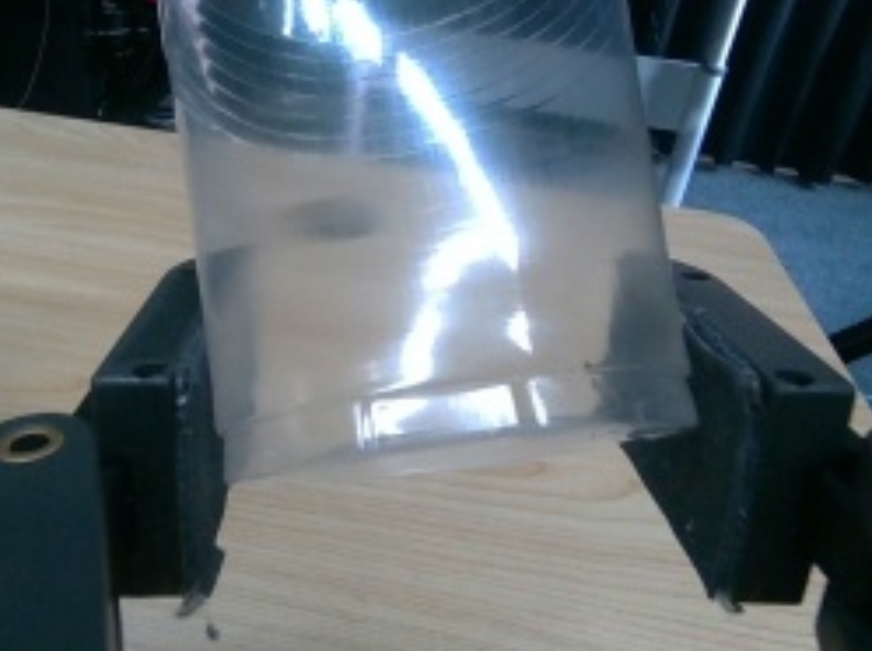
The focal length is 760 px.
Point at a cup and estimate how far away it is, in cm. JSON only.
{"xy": [404, 169], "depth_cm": 7.4}
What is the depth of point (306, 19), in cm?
7.6
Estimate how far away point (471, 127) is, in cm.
7.4
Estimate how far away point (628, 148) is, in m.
0.080
